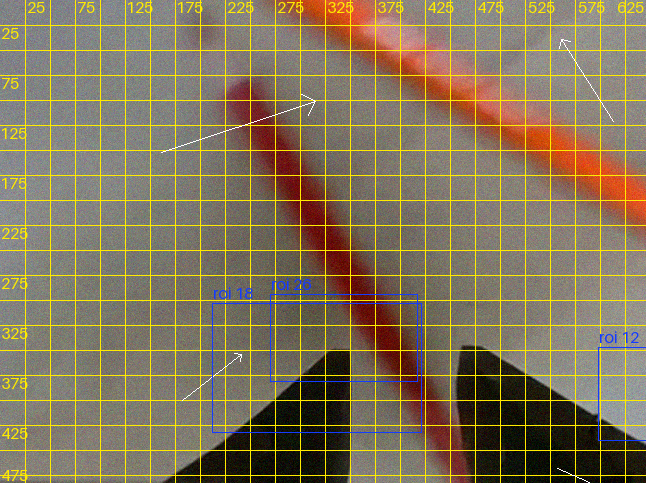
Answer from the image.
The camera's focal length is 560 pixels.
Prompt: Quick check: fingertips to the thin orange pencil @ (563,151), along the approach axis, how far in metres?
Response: 0.022m

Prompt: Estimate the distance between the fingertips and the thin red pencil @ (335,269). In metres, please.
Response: 0.024m

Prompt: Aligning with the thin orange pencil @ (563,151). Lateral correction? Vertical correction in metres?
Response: 0.036m to the right / 0.040m up

